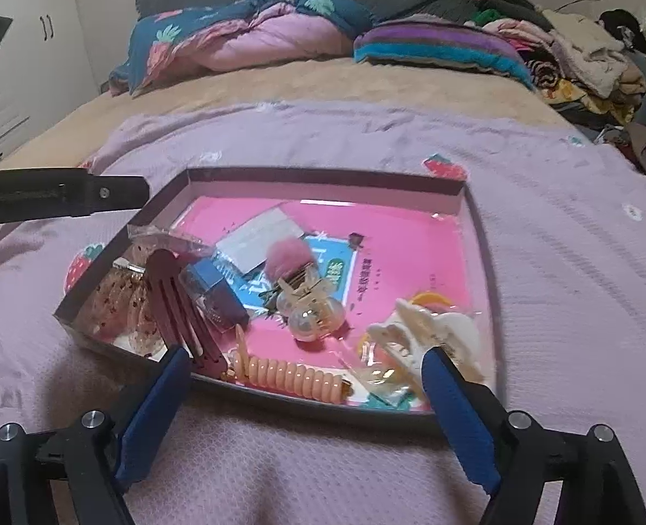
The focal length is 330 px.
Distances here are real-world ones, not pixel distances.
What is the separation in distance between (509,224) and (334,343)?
0.680ft

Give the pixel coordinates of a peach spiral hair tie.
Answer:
[293, 374]

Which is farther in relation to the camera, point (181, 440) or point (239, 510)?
point (181, 440)

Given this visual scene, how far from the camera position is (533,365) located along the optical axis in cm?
18.0

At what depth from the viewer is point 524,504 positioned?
0.147 feet

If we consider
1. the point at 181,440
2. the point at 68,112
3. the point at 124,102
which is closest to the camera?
the point at 181,440

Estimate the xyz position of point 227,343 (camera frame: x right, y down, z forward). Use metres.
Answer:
(-0.064, 0.055, 0.215)

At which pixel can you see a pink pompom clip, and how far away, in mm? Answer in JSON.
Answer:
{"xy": [293, 259], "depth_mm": 229}

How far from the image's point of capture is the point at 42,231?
0.33 metres

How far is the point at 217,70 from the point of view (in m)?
1.07

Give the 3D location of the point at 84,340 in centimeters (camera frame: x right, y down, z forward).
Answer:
(-16.8, 5.6, 18.7)

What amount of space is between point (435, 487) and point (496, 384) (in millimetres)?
64

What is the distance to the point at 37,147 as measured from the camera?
2.621 feet

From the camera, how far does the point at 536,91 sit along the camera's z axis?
108.8 centimetres

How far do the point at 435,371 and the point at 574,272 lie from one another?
0.739 feet

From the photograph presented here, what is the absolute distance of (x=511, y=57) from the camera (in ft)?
2.76

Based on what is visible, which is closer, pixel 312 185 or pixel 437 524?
pixel 437 524

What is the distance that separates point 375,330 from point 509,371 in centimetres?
9.8

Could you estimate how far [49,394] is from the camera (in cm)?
17.6
